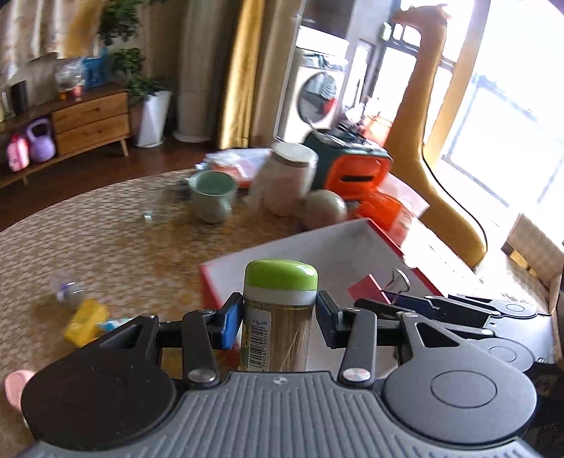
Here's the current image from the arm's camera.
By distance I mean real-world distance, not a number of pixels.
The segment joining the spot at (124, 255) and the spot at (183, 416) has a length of 43.1 cm.
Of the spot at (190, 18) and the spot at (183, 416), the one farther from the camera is the spot at (190, 18).
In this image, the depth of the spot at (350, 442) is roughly 3.7 cm.
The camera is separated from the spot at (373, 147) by 54.7 cm.
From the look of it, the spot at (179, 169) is 149.9 cm from the camera.
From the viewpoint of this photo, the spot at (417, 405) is 4.2 cm away.
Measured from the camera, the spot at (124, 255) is 39.7 cm away.
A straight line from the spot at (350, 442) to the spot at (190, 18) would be 189.9 cm long.
